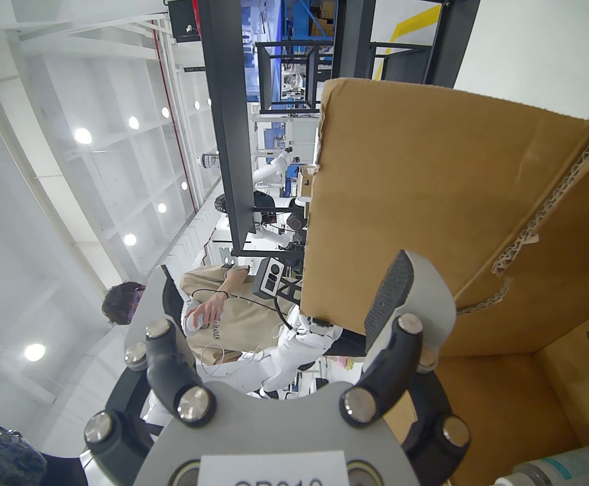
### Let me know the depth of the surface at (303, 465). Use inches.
Estimated at 2.1 inches.

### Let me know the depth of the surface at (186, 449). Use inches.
Estimated at 2.2 inches.

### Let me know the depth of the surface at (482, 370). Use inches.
Estimated at 8.5 inches.

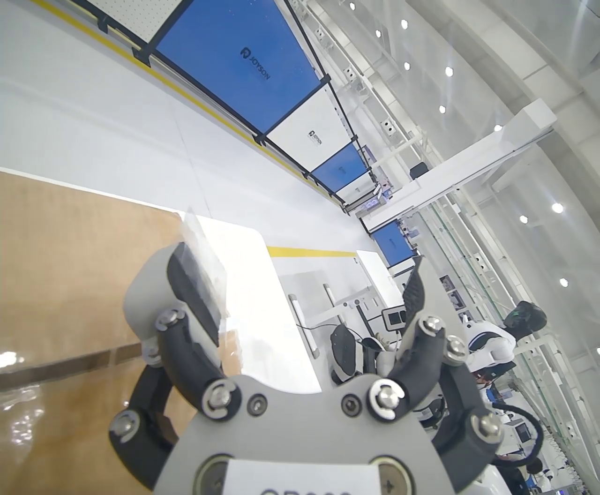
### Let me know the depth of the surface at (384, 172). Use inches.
Estimated at 275.7 inches.

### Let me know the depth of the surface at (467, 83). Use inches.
Estimated at 243.0 inches.

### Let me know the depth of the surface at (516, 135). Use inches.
Estimated at 214.3 inches.

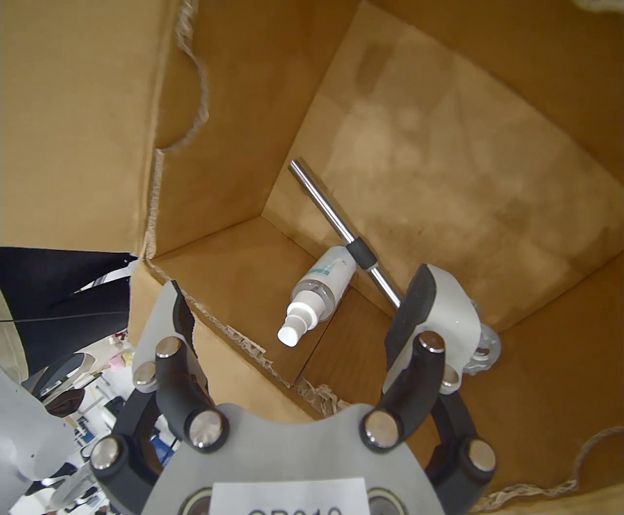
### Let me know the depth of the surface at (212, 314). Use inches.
Estimated at 6.9 inches.

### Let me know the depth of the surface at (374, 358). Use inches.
Estimated at 8.8 inches.

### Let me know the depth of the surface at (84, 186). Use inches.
Estimated at 5.1 inches.

